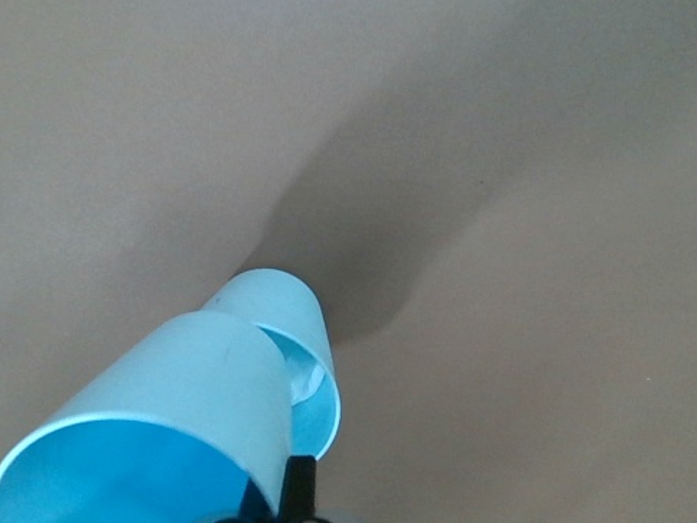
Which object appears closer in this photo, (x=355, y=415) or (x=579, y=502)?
(x=355, y=415)

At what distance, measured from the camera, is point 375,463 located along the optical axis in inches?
12.49

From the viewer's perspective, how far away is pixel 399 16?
0.244 m

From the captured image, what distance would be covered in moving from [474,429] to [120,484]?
20.2 cm

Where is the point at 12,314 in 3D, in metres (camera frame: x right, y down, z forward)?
(-0.172, 0.027, 0.276)

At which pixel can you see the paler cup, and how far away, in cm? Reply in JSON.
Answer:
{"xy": [292, 324], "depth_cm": 21.0}

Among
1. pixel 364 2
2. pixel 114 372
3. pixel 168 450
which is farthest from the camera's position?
pixel 364 2

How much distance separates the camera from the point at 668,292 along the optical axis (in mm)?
292

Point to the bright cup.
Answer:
[153,428]

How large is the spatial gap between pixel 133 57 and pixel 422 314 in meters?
0.183

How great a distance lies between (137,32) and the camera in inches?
9.49

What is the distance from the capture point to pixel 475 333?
0.968 ft

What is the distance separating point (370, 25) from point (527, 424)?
225 mm

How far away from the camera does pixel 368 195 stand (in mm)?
269

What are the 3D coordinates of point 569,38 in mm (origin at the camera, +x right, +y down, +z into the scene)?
(96, -97, 250)

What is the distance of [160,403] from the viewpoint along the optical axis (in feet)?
0.428

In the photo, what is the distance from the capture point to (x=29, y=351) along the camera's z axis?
283 mm

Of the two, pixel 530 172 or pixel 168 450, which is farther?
pixel 530 172

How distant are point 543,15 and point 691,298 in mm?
163
